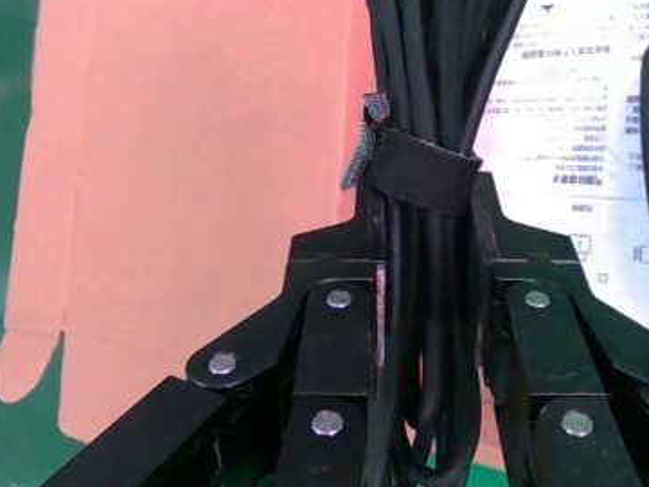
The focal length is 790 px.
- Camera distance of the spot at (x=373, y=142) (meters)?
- I'd say 0.147 m.
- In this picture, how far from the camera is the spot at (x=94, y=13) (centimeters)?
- It's 42.6 cm away.
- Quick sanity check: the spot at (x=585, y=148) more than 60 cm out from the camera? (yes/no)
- no
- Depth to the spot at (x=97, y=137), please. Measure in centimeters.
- Roughly 41.8 cm from the viewpoint.
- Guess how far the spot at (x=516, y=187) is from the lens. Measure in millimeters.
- Close to 288 mm.
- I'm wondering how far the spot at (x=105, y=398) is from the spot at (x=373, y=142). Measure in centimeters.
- roughly 29.9 cm
